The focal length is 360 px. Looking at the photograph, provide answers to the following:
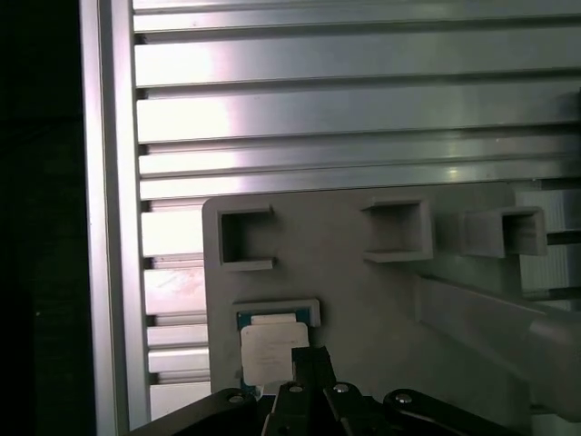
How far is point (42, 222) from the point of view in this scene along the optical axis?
3.509 feet

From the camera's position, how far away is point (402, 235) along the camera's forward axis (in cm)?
24.4

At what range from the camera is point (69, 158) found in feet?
3.532

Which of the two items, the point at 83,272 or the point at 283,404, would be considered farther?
the point at 83,272

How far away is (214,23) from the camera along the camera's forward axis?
0.841ft

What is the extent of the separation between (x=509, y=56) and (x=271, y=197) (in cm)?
20.2

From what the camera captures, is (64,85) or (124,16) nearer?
(124,16)

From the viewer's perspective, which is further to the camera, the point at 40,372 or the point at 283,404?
the point at 40,372

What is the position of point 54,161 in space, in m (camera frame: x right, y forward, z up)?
(-0.704, 1.075, 0.182)

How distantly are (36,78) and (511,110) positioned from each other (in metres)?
1.281

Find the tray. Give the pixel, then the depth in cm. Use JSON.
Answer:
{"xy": [363, 291], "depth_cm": 24.6}

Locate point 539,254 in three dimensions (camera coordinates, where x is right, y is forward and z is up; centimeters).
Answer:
(14.9, 21.1, -2.0)

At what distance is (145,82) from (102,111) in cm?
3.7

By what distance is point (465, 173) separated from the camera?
0.257 metres

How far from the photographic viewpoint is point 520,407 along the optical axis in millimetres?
247

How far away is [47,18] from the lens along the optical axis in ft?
3.552

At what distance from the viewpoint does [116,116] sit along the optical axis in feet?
0.830

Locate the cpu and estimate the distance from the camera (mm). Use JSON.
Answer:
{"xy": [265, 349], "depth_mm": 228}

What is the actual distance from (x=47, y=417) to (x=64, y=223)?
57.0 centimetres
